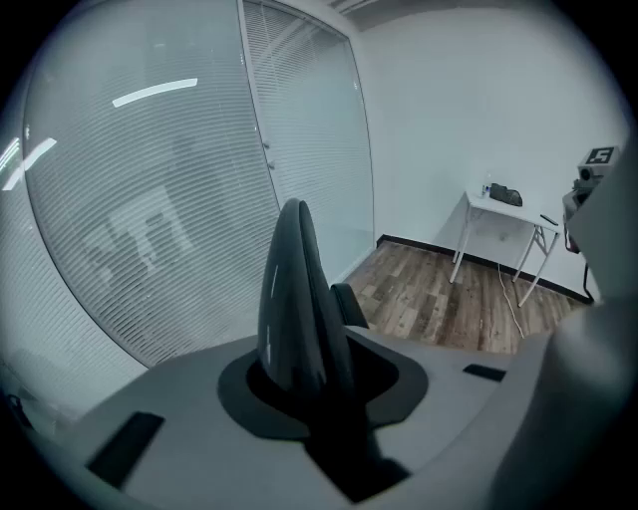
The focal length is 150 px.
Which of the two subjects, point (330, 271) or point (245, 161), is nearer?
point (245, 161)

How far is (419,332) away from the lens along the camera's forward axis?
2.944 ft

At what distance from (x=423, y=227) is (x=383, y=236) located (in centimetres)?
55.5

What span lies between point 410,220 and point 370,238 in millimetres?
543

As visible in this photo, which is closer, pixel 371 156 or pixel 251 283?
pixel 251 283

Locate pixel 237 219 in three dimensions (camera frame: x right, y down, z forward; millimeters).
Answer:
(-426, -183, 715)

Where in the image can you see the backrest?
(295, 299)

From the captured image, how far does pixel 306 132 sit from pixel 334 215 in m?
0.649

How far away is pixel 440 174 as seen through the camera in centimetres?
117.2

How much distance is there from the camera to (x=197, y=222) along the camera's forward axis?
22.96 inches

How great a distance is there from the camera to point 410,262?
1.573 meters

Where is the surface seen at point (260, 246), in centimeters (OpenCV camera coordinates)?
(-34.5, -4.8, 84.1)

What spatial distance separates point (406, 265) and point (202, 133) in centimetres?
196.1

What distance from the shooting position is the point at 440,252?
5.196 ft

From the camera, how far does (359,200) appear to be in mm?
1430

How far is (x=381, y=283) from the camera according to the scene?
54.84 inches

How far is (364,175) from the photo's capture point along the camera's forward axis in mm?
1403

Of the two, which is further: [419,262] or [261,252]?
[419,262]
